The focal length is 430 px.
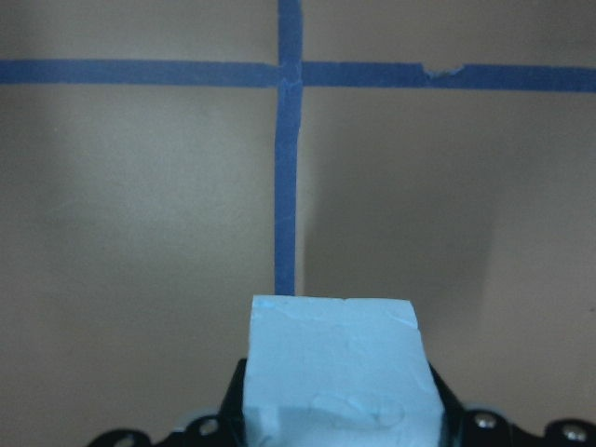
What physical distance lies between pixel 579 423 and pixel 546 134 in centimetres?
12.3

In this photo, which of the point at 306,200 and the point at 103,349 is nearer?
the point at 306,200

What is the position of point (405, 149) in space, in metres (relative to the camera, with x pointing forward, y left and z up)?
(0.189, -0.046, 0.032)

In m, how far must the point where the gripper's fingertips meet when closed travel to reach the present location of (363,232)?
0.071

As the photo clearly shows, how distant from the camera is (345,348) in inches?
5.80

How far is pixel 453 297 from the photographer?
0.214m

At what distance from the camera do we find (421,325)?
0.724 feet

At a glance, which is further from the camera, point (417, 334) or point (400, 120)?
point (400, 120)

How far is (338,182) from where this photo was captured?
0.195 m

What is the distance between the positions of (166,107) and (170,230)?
0.189ft

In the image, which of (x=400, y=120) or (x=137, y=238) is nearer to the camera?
(x=400, y=120)

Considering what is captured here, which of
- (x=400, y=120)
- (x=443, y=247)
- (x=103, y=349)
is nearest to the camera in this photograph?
(x=400, y=120)

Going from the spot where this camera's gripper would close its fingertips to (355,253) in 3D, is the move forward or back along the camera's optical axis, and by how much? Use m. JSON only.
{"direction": "forward", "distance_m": 0.048}

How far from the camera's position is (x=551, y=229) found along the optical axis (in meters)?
0.199

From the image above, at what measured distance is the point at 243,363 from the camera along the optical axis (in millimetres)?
149

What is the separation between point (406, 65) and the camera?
17.6cm

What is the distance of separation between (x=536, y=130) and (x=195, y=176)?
15.0 centimetres

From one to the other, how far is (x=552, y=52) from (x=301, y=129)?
0.105 m

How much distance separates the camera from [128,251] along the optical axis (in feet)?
0.701

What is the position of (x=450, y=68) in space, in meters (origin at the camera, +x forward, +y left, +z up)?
(0.176, -0.061, 0.063)

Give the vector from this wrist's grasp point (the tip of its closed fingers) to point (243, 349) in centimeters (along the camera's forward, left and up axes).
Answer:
(7.1, 4.2, -1.0)

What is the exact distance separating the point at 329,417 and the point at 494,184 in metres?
0.126

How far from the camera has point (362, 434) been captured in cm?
12.4

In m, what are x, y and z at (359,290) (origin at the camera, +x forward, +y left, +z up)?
(0.215, -0.030, -0.033)

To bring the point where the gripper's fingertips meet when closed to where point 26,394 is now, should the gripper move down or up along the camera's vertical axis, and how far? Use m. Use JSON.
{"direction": "down", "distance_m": 0.042}

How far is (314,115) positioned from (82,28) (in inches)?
4.00

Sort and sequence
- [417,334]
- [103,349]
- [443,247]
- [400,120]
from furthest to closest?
[103,349] → [443,247] → [400,120] → [417,334]
